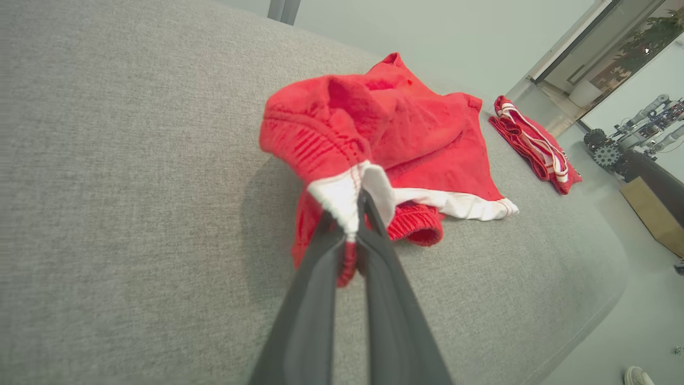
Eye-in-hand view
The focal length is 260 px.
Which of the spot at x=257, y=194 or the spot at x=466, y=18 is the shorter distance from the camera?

the spot at x=257, y=194

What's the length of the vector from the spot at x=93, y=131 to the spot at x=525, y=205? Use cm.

39.5 centimeters

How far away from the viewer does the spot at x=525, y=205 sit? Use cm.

30.6 centimeters

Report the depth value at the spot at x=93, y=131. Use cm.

13.4 centimeters

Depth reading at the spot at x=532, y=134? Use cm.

42.8 centimeters

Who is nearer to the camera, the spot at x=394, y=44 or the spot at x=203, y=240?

the spot at x=203, y=240

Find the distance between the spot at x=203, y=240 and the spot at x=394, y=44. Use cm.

79.0 centimeters

